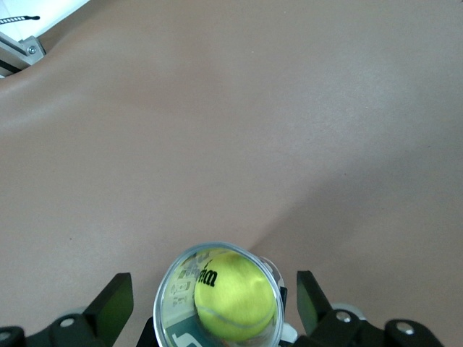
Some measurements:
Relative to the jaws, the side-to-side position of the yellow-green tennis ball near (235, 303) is 1.2 centimeters right.
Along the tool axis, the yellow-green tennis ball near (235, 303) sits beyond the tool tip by 0.7 centimeters.
